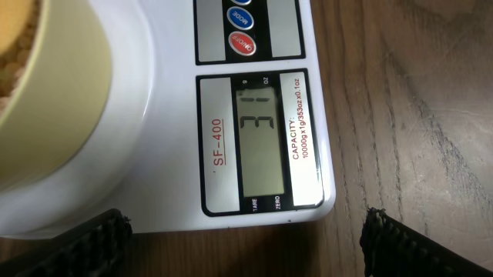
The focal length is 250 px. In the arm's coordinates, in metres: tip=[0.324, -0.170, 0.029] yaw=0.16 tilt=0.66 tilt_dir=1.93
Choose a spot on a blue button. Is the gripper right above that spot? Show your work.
Blue button: pixel (240, 18)
Spot straight below the gripper: (251, 221)
Error right in the image: about -0.006 m
Error up in the image: about 0.101 m
Image right, in the arm's axes = (cos(yaw), sin(yaw)) = (cos(0.16), sin(0.16)) = (0.987, 0.159)
Image up, in the arm's axes = (-sin(yaw), cos(yaw)) = (-0.159, 0.987)
Move = error right * image right + error up * image up = -0.006 * (0.987, 0.159) + 0.101 * (-0.159, 0.987) = (-0.022, 0.099) m
Target = tip + move = (0.324, -0.170) + (-0.022, 0.099) = (0.302, -0.071) m
Length of the move = sqrt((-0.022)^2 + 0.099^2) = 0.101 m
Lined up (within 0.02 m)? 0.101 >= 0.02, so no
